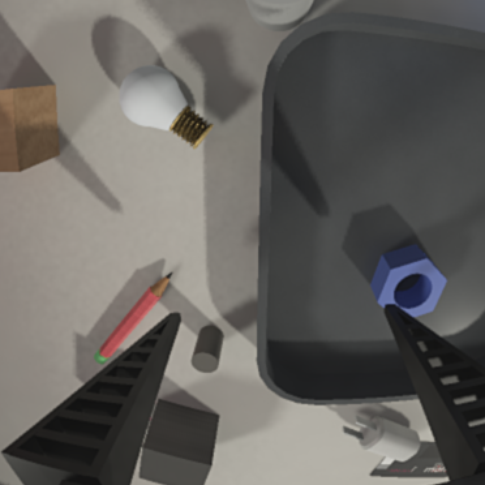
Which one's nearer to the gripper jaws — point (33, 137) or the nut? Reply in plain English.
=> Between point (33, 137) and the nut, my fingertips are closest to the nut.
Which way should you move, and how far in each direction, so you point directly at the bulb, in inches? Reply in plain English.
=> The planar move that aligns the end effector with the bulb is 1.9 inches left and 3.6 inches up.
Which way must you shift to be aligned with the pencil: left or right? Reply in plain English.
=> Relative to the gripper, the pencil is on the left.
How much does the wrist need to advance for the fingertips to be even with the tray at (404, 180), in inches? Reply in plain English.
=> In the pointing direction, the distance still to close between the jaws and the tray is 1.0 inches.
